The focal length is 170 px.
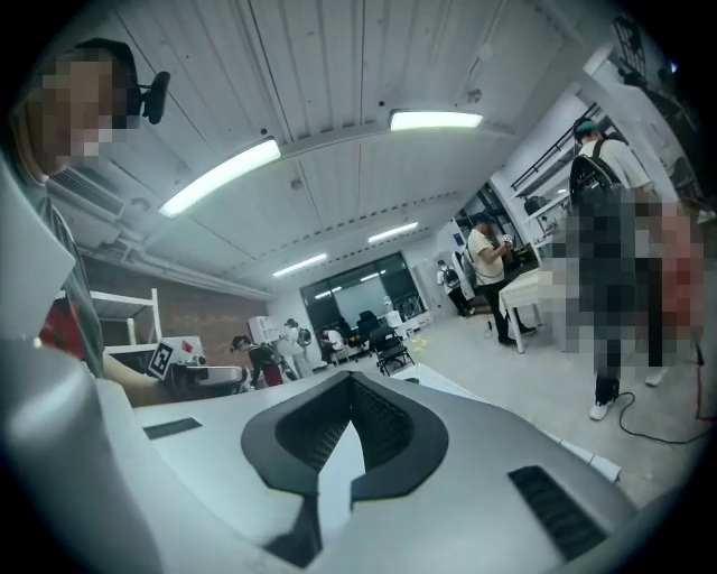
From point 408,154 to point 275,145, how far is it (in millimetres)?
1835

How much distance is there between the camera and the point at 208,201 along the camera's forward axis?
58.71 inches

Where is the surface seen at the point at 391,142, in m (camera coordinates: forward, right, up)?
(1.717, 0.439, 1.815)

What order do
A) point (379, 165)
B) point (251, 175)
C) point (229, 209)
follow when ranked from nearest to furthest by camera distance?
point (251, 175) → point (229, 209) → point (379, 165)

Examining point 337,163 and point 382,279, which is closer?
point 337,163

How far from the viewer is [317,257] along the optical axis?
3485mm

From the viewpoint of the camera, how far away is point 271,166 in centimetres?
131.3

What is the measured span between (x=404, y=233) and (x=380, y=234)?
151.1cm

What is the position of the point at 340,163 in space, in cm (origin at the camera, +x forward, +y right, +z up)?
(182.4, -20.2, 155.3)

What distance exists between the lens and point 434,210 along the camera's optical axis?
3740mm

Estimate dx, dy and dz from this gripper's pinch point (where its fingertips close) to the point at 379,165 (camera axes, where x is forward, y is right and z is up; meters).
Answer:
(1.956, 0.326, 1.773)

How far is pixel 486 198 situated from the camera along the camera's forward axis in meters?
5.571

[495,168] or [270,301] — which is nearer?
[495,168]

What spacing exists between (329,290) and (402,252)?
2388 millimetres

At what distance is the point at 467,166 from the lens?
97.89 inches

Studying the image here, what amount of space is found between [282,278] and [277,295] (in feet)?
1.643

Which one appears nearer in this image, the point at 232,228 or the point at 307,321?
the point at 232,228

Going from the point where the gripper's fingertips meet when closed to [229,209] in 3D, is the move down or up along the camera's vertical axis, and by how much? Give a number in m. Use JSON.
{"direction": "up", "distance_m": 1.072}

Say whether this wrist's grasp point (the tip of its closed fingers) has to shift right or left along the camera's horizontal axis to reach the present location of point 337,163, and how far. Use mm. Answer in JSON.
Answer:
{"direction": "left", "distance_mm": 222}

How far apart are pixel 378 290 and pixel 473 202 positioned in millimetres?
5513

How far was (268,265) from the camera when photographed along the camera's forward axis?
10.918 feet

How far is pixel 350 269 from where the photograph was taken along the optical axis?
4.726m

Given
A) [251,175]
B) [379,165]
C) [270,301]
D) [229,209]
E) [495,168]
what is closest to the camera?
[251,175]

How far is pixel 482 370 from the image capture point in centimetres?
156.0

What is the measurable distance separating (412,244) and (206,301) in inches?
207.00

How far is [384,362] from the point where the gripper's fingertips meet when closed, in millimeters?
3072

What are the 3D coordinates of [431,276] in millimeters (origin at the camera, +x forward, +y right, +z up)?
(4505, 2107, 337)
